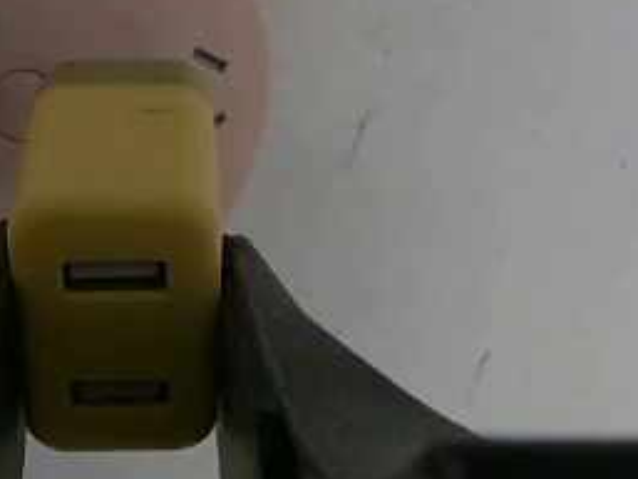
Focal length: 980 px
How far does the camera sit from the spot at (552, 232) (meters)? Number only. 0.274
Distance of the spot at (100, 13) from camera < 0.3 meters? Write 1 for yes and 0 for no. 1
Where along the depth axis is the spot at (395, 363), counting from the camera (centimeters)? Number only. 27.4
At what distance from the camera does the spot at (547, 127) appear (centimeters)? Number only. 25.8
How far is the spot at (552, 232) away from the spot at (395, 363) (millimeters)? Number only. 55
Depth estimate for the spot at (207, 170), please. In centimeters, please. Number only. 12.6
